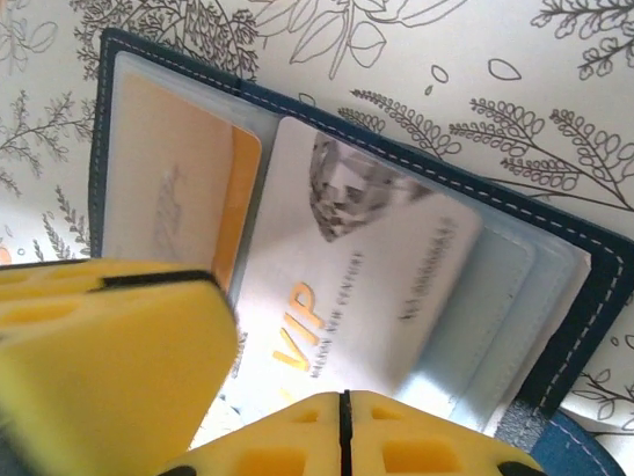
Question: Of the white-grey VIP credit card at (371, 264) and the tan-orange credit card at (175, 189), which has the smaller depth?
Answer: The white-grey VIP credit card

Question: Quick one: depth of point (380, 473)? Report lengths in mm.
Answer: 60 millimeters

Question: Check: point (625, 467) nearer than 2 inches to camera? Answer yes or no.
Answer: No

